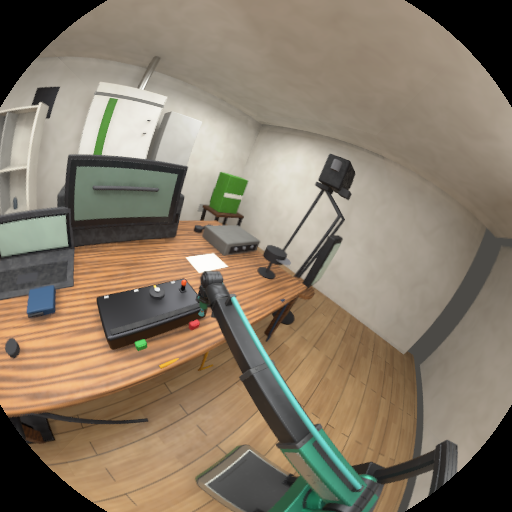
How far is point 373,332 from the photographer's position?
2.78m

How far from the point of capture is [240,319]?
1.645 feet

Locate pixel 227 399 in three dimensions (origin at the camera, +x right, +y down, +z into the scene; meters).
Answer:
(-0.241, 1.214, 1.154)

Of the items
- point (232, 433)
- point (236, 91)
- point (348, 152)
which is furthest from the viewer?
point (348, 152)

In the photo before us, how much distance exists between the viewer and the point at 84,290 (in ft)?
2.19

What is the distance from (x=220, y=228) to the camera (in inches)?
73.02

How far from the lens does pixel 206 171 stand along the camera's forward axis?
3.64 metres

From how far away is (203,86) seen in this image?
6.981 feet

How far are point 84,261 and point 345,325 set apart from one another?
11.656 ft

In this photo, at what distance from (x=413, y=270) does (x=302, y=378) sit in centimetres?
261.7

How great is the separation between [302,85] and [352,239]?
8.780 ft

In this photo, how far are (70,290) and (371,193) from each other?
3.97 meters

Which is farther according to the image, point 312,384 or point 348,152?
point 348,152

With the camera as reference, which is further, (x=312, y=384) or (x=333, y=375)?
(x=333, y=375)

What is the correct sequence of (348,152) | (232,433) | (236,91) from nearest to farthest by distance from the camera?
1. (232,433)
2. (236,91)
3. (348,152)

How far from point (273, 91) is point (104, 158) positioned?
2504mm

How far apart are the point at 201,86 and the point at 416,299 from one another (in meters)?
5.57

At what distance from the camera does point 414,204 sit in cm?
213.6

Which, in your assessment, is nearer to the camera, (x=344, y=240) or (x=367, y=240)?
(x=367, y=240)

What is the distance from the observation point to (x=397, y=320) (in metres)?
2.49

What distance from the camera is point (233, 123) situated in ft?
10.79

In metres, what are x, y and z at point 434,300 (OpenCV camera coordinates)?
(3.241, 0.808, 2.000)

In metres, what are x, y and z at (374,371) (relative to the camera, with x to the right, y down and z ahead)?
(1.774, 1.729, 1.856)
